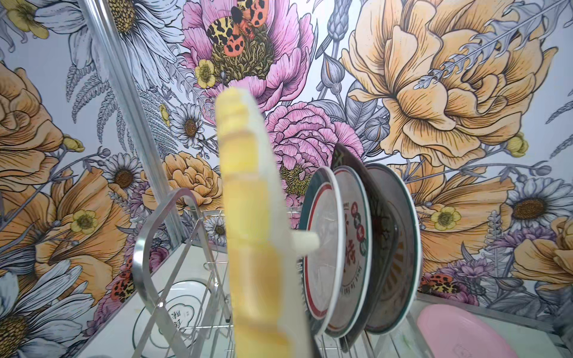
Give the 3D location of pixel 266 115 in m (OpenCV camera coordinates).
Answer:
(-0.037, -0.174, 0.504)

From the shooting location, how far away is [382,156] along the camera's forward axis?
0.47 meters

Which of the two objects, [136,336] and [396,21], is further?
[136,336]

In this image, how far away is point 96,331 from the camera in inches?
22.71

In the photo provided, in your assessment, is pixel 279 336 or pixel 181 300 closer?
pixel 279 336

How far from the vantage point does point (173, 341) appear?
28.5 centimetres

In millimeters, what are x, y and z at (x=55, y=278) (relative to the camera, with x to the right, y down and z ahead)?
(-538, 198, 478)

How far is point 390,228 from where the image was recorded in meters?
0.16

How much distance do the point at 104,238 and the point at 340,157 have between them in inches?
26.68

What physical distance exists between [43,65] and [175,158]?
32.1cm

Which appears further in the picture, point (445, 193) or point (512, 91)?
point (445, 193)

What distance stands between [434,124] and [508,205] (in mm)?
238

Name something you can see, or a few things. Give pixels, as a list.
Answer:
- racked plates (350,248)

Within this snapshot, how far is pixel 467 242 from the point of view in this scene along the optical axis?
49.8 cm

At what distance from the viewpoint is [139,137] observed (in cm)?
61.8

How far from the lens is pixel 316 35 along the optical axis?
401 millimetres

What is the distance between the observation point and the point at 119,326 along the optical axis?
546mm

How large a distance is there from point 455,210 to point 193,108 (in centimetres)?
70.7
